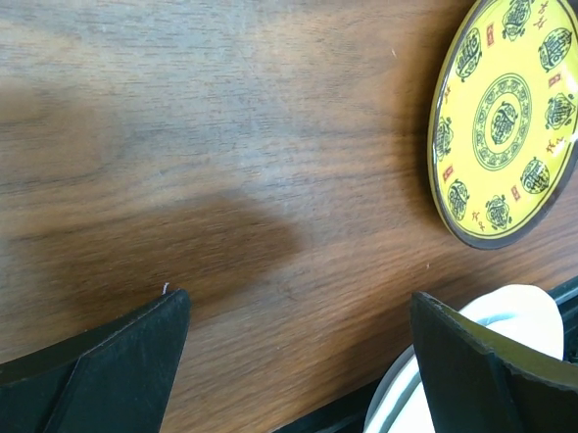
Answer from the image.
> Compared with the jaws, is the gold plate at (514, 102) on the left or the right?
right
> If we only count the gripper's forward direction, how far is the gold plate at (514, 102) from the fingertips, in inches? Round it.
5
